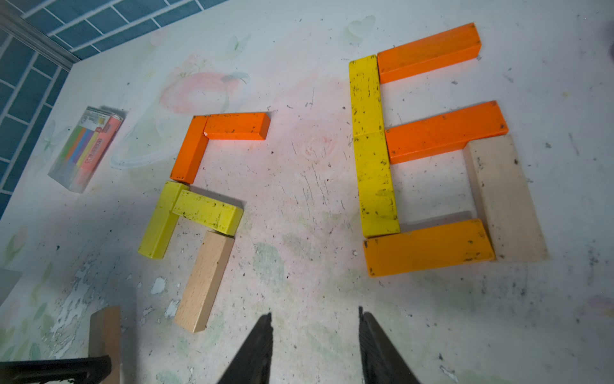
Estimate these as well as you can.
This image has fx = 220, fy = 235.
Align with the tan block near (x=204, y=283): left or right?
left
how far do the fingers have to go forward to get to the tan block near (x=204, y=283)
[mm] Number only.
98
